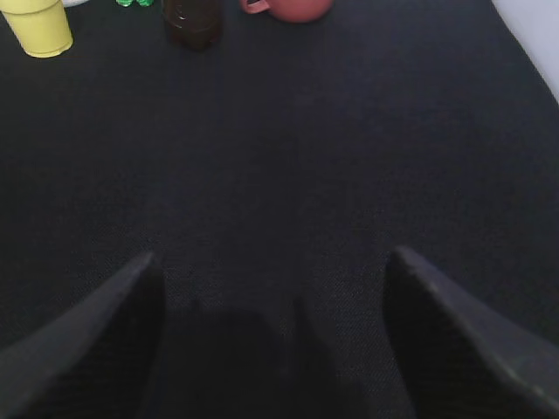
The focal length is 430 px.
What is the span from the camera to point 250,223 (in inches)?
10.06

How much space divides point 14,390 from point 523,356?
7.7cm

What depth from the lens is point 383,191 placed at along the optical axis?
0.28 metres

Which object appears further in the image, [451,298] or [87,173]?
[87,173]

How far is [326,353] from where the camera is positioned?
215 mm

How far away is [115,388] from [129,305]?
0.02m

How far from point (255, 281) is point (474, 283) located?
0.406 ft

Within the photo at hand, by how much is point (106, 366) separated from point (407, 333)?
68mm

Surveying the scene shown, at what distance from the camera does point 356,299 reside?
23.3cm

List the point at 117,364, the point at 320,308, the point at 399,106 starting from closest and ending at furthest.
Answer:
the point at 117,364
the point at 320,308
the point at 399,106

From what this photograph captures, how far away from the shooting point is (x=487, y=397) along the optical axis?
67 mm

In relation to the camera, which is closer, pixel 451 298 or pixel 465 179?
pixel 451 298

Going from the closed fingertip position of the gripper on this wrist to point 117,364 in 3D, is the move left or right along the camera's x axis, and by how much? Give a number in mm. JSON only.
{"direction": "left", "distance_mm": 33}

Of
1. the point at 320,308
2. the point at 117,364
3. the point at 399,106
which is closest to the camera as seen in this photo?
the point at 117,364

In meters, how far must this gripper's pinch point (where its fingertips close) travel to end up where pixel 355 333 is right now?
0.12

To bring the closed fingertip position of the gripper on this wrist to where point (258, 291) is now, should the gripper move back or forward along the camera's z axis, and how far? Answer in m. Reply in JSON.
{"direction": "forward", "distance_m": 0.110}

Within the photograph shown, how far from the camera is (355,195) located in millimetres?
273

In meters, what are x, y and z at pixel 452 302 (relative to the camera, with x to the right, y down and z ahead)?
(0.035, 0.022, 0.088)

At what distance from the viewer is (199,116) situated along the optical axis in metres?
0.30

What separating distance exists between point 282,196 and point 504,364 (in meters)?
0.21

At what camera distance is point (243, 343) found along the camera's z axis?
0.21 meters

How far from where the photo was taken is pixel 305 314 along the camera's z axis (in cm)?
22.6

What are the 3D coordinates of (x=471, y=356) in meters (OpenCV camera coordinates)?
(0.032, 0.028, 0.073)

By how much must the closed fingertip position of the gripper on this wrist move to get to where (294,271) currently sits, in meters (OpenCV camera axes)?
(0.009, 0.018, 0.119)

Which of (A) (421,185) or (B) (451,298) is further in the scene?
(A) (421,185)

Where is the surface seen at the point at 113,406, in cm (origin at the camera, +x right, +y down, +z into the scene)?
(-3.4, 4.3, 8.7)

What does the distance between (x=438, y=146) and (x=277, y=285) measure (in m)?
0.15
